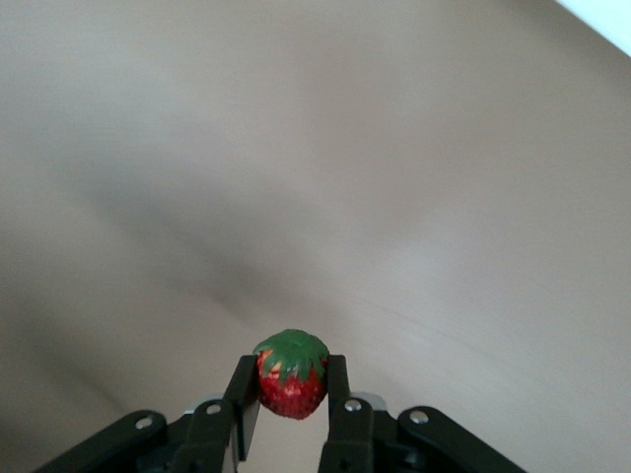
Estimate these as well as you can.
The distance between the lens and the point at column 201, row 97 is 25.7cm.
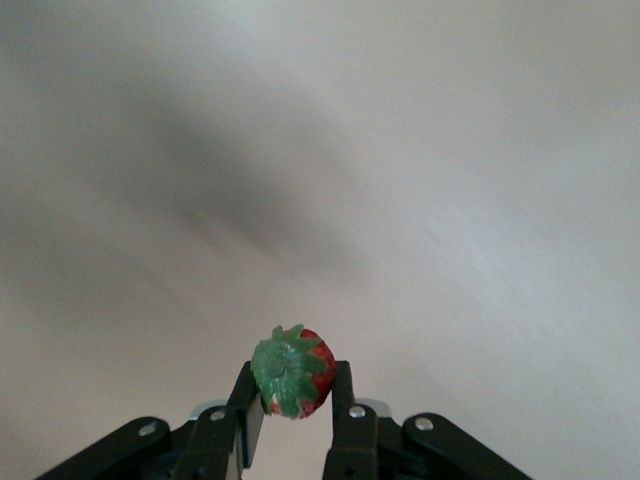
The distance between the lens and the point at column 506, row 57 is 25.1cm.
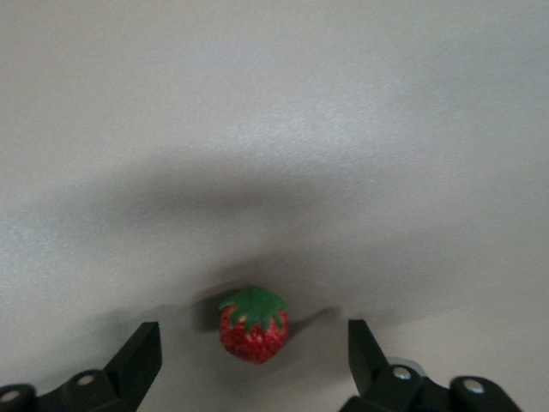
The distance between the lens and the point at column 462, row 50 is 14.8cm.
